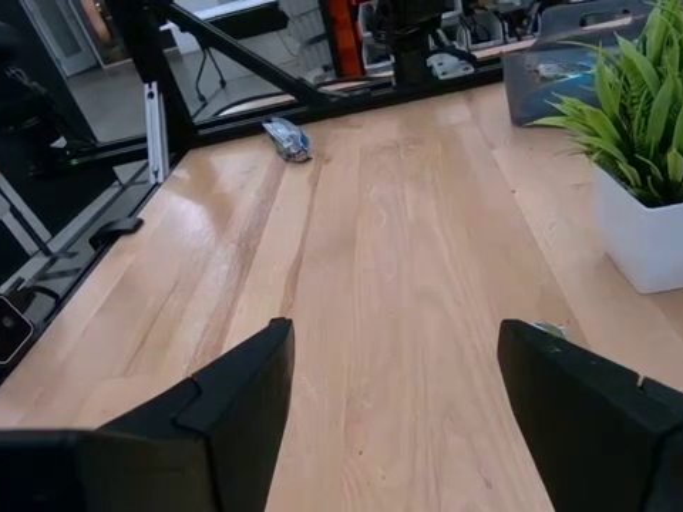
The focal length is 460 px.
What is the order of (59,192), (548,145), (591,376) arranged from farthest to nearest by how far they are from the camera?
(59,192) > (548,145) > (591,376)

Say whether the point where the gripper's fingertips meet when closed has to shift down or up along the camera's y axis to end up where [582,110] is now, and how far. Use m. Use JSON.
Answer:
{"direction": "up", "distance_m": 0.102}

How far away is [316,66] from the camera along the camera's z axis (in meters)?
2.608

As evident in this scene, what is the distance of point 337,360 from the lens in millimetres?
296

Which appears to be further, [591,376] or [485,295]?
[485,295]

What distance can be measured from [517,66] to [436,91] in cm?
18.7

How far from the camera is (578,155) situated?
425 millimetres

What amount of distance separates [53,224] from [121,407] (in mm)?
2769

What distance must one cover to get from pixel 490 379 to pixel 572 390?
0.191m

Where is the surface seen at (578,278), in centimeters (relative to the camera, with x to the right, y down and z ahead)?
(15.7, 1.5, 30.1)

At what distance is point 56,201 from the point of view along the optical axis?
8.815ft

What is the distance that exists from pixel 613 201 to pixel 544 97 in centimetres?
25.6

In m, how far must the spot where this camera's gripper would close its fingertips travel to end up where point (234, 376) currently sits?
0.046

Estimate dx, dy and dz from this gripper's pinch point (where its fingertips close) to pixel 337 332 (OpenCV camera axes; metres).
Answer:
(-0.016, 0.033, 0.208)

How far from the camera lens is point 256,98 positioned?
2.630 feet

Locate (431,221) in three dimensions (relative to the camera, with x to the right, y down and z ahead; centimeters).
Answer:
(7.8, -3.0, 39.7)

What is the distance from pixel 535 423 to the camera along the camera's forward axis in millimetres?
88

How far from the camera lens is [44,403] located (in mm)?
331

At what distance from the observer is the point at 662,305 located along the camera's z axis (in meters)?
0.265

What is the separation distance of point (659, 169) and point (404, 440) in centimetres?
19.0

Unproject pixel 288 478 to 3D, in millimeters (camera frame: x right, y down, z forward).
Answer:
(-27, 115, 238)

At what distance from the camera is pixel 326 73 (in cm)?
258.6

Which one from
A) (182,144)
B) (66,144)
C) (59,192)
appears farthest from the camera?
(59,192)

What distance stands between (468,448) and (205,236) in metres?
0.342

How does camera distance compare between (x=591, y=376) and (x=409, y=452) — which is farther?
(x=409, y=452)

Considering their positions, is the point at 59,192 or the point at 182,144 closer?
the point at 182,144

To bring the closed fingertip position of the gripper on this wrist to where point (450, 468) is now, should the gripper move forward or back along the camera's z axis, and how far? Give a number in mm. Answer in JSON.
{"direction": "forward", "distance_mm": 112}
